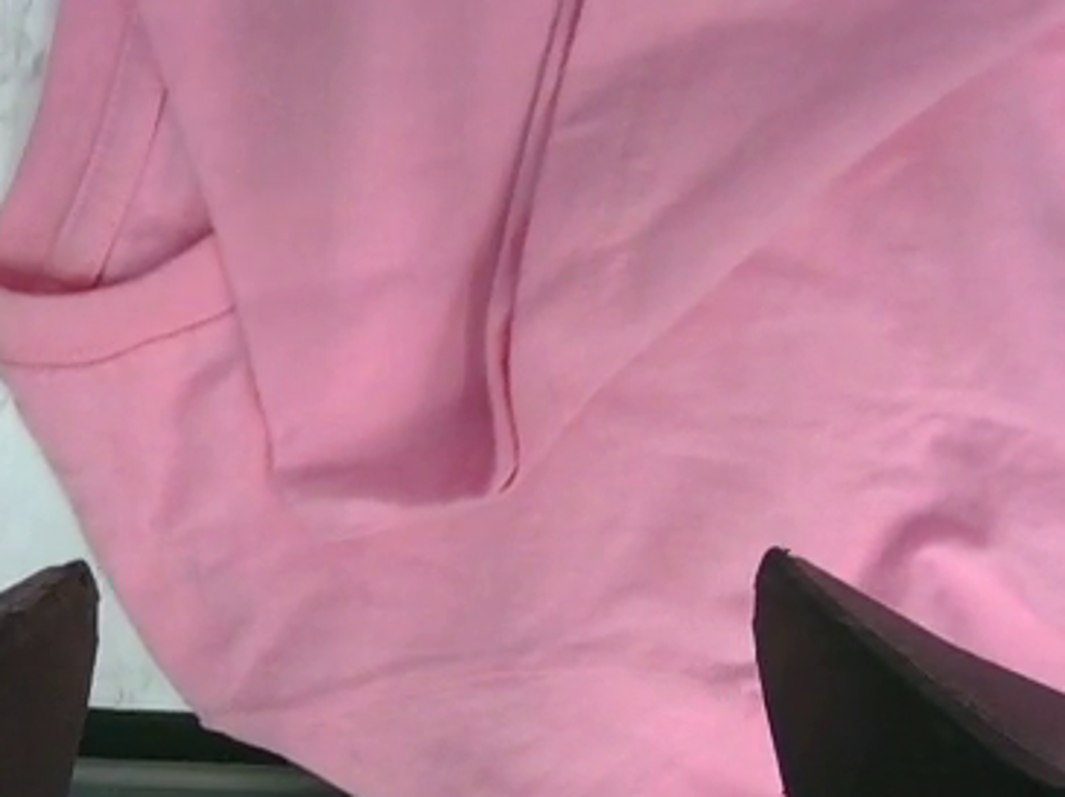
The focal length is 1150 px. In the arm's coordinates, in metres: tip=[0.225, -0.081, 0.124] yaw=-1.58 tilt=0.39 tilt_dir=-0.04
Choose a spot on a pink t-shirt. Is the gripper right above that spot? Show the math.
Pink t-shirt: pixel (602, 167)
Where the gripper would land: (419, 276)
Offset right in the picture ≈ 0.039 m
Offset up in the picture ≈ 0.023 m
Picture right, in the arm's axes = (cos(yaw), sin(yaw)) = (cos(-1.58), sin(-1.58)) = (-0.009, -1.000)
Picture up, in the arm's axes = (-sin(yaw), cos(yaw)) = (1.000, -0.009)
Move = offset right × picture right + offset up × picture up = 0.039 × (-0.009, -1.000) + 0.023 × (1.000, -0.009) = (0.023, -0.039) m
New position = tip + move = (0.225, -0.081) + (0.023, -0.039) = (0.248, -0.120) m
Distance to move = √(0.023² + (-0.039)²) = 0.045 m
Lined up (within 0.02 m)? 0.045 ≥ 0.02, so no
